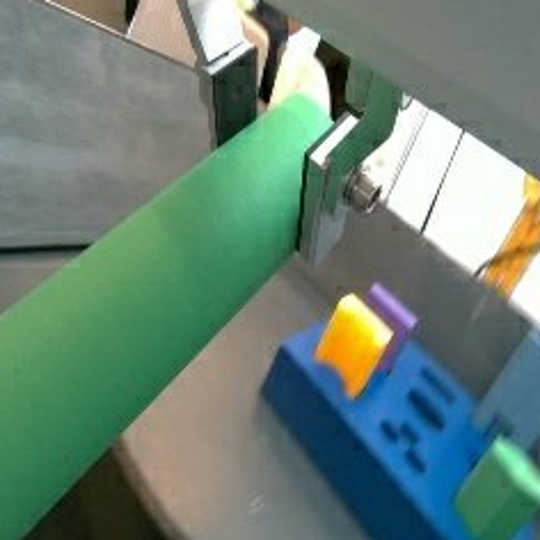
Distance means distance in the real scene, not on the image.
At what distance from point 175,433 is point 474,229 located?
82.15 inches

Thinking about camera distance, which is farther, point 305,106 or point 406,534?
point 406,534

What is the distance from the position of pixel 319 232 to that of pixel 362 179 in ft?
0.068

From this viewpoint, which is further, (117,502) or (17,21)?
(17,21)

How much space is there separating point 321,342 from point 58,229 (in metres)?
0.276

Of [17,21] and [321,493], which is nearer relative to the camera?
[321,493]

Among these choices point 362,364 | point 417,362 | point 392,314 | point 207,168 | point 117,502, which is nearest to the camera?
point 207,168

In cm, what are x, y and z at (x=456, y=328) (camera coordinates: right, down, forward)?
(25.2, 5.9, 49.0)

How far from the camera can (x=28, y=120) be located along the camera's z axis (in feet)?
1.119

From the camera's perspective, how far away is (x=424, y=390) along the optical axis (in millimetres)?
409

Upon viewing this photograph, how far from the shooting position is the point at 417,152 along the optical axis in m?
2.078

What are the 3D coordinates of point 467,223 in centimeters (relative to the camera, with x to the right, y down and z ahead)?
(108.8, -19.4, 199.2)

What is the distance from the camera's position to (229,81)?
12.9 cm

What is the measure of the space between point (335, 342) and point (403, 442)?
88 millimetres

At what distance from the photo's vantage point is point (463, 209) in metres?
2.012

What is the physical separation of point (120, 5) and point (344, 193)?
2.911 metres

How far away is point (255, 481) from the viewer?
11.10 inches

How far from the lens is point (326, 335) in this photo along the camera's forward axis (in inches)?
13.62

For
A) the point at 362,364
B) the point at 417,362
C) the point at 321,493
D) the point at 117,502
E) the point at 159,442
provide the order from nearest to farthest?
the point at 117,502
the point at 159,442
the point at 321,493
the point at 362,364
the point at 417,362

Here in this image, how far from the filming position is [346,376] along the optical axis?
342 millimetres

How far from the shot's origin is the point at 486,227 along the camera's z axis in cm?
194.0

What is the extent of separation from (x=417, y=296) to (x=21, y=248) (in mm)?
484

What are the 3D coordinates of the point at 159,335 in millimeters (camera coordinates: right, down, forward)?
(-33, 14, 104)
